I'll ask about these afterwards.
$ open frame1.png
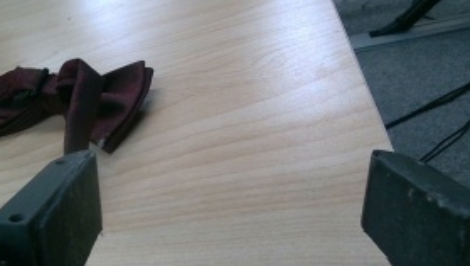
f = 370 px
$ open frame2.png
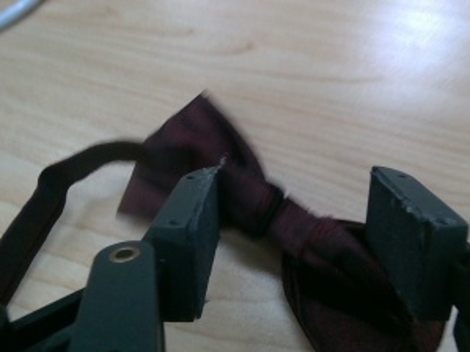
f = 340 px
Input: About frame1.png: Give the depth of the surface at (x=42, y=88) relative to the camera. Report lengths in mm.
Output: 203
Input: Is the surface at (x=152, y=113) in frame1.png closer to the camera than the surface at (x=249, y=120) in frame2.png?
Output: no
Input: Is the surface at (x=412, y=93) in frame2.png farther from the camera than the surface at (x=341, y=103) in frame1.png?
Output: no
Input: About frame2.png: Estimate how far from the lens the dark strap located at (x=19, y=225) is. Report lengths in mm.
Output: 139
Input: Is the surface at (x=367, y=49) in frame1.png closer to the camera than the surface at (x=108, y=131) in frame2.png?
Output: no
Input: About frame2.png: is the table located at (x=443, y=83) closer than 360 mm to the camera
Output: yes
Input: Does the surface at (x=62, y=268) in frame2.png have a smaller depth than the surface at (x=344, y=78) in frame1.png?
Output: yes
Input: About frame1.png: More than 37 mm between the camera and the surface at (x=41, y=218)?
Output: yes
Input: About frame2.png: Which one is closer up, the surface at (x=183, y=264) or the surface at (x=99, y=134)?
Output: surface at (x=183, y=264)
